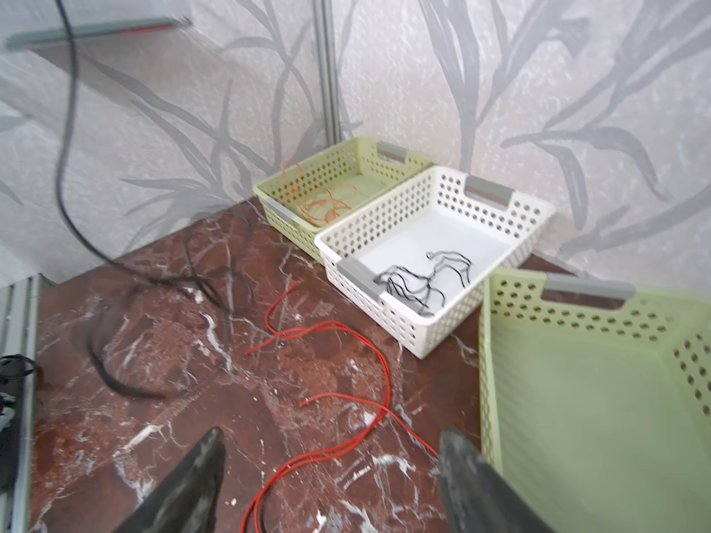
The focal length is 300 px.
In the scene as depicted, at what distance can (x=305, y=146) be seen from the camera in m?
0.81

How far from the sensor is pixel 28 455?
31.6 centimetres

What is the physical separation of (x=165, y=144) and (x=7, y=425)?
1.644 ft

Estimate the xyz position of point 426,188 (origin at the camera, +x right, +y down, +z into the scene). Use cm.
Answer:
(12.9, -13.6, 57.8)

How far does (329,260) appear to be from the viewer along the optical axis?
42.6 centimetres

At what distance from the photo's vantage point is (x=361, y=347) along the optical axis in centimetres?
40.4

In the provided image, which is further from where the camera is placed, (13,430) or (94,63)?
(94,63)

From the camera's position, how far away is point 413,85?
0.60 m

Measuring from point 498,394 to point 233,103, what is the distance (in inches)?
27.79

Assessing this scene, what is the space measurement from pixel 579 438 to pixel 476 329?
14.3cm

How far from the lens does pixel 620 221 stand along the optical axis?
1.476ft

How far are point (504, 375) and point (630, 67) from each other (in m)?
0.36

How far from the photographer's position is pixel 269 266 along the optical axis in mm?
528

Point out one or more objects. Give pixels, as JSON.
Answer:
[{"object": "black cable", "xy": [64, 138]}, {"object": "orange cable", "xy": [324, 205]}]

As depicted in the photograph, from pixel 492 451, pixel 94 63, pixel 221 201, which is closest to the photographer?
pixel 492 451

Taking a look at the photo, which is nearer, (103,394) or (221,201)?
(103,394)

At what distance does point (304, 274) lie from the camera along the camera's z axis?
50.9 cm

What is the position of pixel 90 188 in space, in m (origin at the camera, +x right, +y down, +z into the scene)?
(-0.522, -0.143, 0.544)
